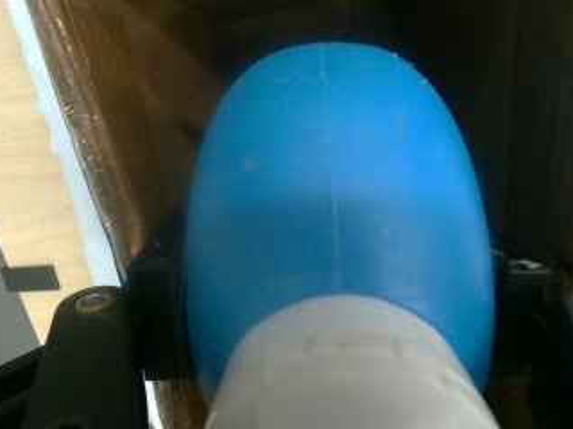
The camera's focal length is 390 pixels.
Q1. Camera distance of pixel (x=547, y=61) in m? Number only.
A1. 0.082

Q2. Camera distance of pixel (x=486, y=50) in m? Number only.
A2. 0.110

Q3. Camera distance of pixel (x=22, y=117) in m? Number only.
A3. 0.258

